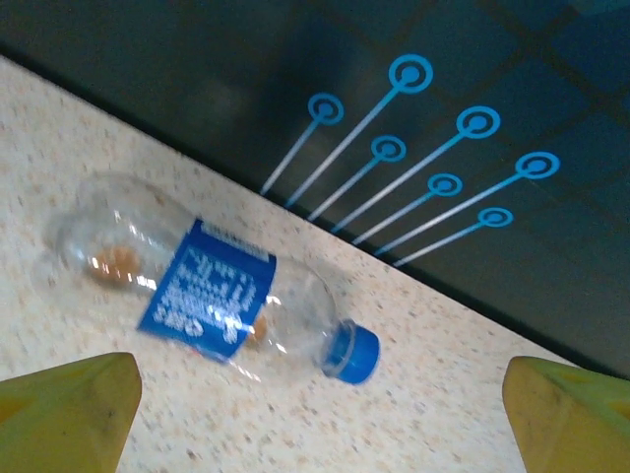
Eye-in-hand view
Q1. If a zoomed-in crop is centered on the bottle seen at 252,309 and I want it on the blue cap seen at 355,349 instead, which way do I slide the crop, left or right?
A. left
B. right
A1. B. right

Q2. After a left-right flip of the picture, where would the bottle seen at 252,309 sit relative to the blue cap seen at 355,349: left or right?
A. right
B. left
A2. A. right

